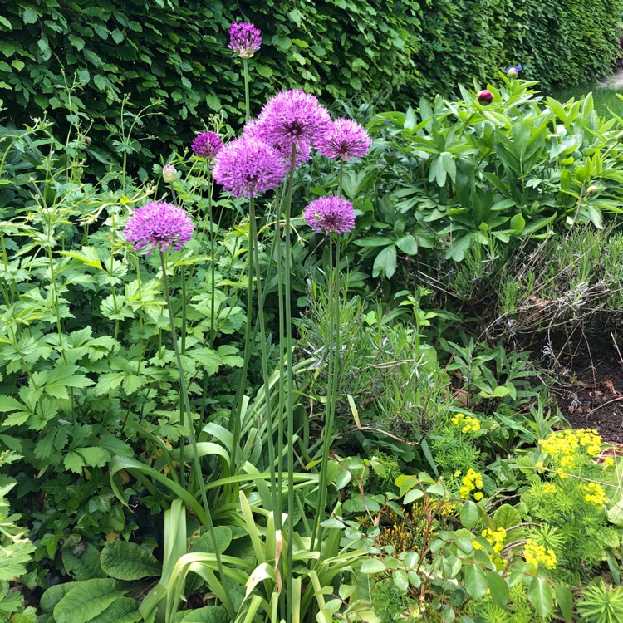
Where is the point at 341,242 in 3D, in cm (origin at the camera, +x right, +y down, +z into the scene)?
(15, -35, 270)

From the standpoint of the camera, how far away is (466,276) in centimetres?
245

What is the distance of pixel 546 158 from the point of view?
2.72m

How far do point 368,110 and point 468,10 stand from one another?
3466mm

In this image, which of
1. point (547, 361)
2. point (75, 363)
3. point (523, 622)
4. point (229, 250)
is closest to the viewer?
point (523, 622)

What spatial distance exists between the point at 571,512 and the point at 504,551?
8.1 inches

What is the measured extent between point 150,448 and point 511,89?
3.03 m

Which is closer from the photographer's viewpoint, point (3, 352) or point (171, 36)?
point (3, 352)

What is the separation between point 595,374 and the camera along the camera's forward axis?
247 cm

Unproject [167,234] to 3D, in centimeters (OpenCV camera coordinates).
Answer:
(-30, -16, 110)

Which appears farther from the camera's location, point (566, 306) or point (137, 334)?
point (566, 306)

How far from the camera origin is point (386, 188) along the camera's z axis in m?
2.96

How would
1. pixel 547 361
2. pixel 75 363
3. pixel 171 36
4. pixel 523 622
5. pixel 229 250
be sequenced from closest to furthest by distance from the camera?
pixel 523 622
pixel 75 363
pixel 229 250
pixel 547 361
pixel 171 36

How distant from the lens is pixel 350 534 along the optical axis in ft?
4.33

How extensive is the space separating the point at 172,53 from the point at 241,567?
2795mm

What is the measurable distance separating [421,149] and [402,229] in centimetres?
43

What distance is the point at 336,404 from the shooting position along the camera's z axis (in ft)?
6.52

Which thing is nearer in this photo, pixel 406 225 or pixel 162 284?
pixel 162 284

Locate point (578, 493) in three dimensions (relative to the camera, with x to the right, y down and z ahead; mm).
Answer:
(705, 481, 1418)

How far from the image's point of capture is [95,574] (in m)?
1.54

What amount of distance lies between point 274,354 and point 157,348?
593 millimetres

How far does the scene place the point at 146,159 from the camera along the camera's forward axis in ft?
10.5

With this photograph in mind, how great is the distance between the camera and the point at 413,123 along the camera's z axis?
298 centimetres
